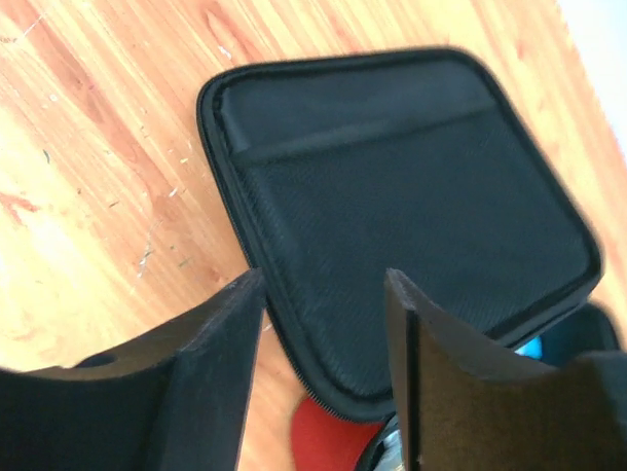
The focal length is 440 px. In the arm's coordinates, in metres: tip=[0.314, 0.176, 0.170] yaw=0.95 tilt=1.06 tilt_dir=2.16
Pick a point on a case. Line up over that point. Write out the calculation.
Case: pixel (378, 167)
Spot straight below the gripper: (205, 270)
Error right in the image ≈ 0.094 m
Error up in the image ≈ 0.066 m
Image right, in the arm's axes = (cos(yaw), sin(yaw)) = (cos(0.95), sin(0.95)) = (0.582, 0.813)
Image up, in the arm's axes = (-sin(yaw), cos(yaw)) = (-0.813, 0.582)
Move = error right * image right + error up * image up = 0.094 * (0.582, 0.813) + 0.066 * (-0.813, 0.582) = (0.001, 0.115) m
New position = tip + move = (0.314, 0.176) + (0.001, 0.115) = (0.315, 0.291) m
Distance to move = sqrt(0.001^2 + 0.115^2) = 0.115 m
Lined up to begin with (within 0.02 m)? 0.115 >= 0.02, so no
